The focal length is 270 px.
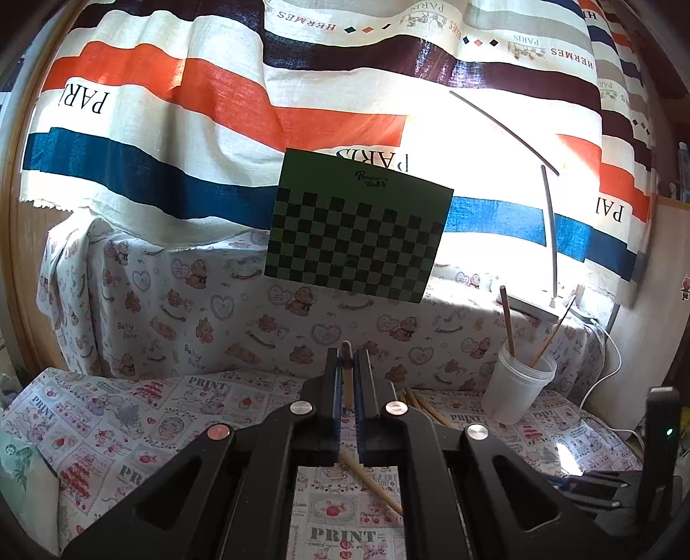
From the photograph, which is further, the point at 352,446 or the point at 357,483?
the point at 352,446

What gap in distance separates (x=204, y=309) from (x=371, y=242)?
217mm

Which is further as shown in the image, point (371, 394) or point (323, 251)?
point (323, 251)

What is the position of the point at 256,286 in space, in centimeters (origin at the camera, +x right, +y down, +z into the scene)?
(-9.8, -0.2, 28.9)

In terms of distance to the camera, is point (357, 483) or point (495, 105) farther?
point (495, 105)

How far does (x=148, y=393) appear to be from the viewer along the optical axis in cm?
23.3

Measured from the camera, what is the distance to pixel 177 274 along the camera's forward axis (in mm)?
280

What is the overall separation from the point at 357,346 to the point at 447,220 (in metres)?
0.249

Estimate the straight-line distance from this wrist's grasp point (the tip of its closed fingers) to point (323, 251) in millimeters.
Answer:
149

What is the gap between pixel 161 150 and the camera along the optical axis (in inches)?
9.40

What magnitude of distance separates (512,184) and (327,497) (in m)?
0.509

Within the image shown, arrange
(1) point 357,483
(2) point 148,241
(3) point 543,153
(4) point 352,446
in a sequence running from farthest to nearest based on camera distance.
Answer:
(3) point 543,153
(2) point 148,241
(4) point 352,446
(1) point 357,483

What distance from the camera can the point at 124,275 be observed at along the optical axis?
0.900ft

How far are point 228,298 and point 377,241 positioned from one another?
0.183m

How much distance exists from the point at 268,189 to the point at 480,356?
1.253ft

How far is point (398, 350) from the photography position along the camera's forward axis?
335mm

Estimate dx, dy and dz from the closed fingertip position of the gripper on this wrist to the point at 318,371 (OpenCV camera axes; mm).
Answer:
(-33, 75, 204)

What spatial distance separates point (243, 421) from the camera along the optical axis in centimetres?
24.3

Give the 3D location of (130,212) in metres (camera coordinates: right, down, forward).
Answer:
(-0.257, -0.091, 0.234)

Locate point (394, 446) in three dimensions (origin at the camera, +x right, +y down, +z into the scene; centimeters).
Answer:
(1.5, 4.6, 6.6)

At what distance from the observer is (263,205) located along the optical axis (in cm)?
31.9

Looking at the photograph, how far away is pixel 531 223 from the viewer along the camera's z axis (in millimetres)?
373

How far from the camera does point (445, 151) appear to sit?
372 mm

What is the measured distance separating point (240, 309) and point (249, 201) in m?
0.135

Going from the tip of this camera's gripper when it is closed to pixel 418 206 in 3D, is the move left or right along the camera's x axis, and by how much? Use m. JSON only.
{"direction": "right", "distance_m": 0.075}

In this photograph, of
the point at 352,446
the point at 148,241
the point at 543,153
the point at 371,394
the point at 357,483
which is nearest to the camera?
the point at 371,394

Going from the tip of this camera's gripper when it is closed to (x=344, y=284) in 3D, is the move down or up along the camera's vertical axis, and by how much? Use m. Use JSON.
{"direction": "up", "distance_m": 0.038}
